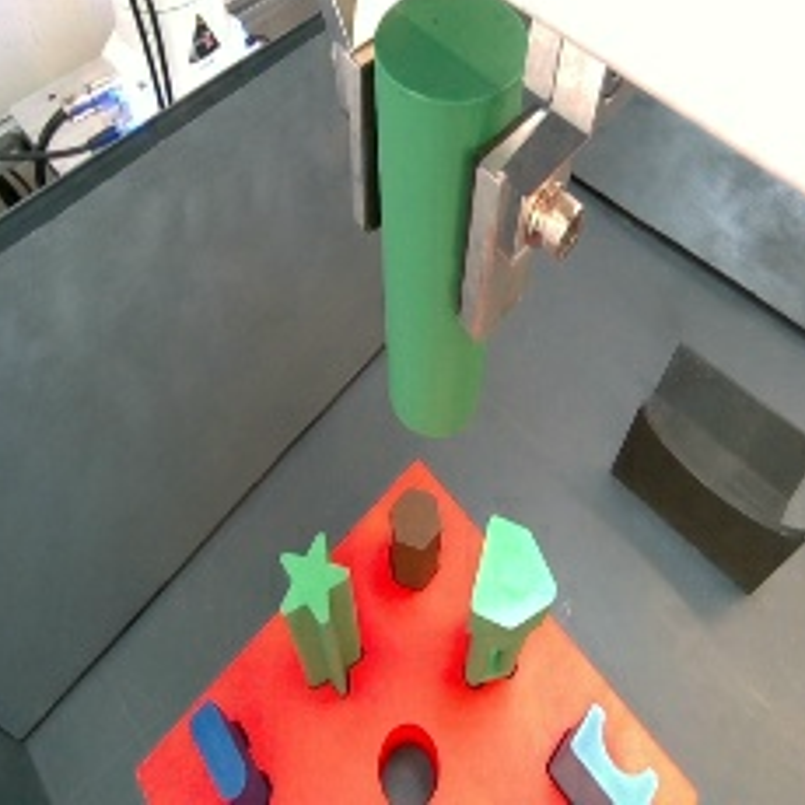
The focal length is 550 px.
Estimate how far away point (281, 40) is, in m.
0.47
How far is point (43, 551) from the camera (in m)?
0.37
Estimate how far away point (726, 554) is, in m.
0.41
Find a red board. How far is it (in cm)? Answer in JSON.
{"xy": [327, 736], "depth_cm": 32.5}
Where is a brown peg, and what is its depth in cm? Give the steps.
Location: (414, 540)
Edges: (393, 539), (439, 539)
Span in pixels = 439 − 393 = 46 px
Physical span ≈ 2.7 cm
Depth = focal length × physical span ÷ span in pixels = 550 × 2.7 ÷ 46 = 32.3 cm
